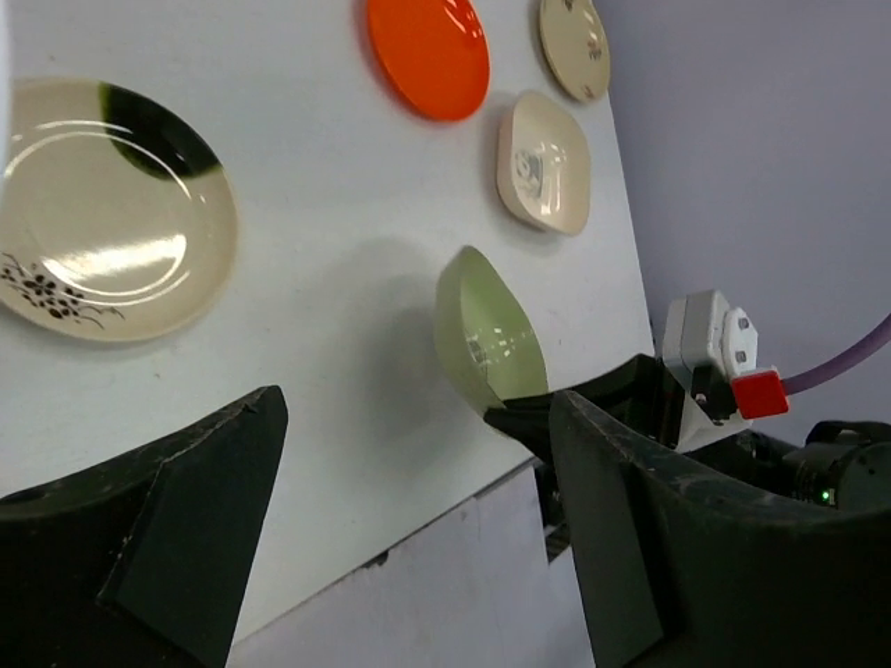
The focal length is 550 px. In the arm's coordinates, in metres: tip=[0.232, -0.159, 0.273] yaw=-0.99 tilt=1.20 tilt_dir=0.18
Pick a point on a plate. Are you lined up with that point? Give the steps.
Plate: pixel (119, 221)
Going straight down, the gripper lands at: (135, 410)
Offset right in the picture ≈ -0.019 m
Offset up in the picture ≈ 0.113 m
Picture right, in the arm's axes = (cos(yaw), sin(yaw)) = (cos(-0.99), sin(-0.99)) = (0.549, -0.836)
Picture up, in the arm's axes = (-sin(yaw), cos(yaw)) = (0.836, 0.549)
Move = offset right × picture right + offset up × picture up = -0.019 × (0.549, -0.836) + 0.113 × (0.836, 0.549) = (0.084, 0.078) m
Goal = tip + move = (0.232, -0.159) + (0.084, 0.078) = (0.316, -0.081) m
Length of the move = √(0.084² + 0.078²) = 0.115 m
Lined up (within 0.02 m)? 0.115 ≥ 0.02, so no
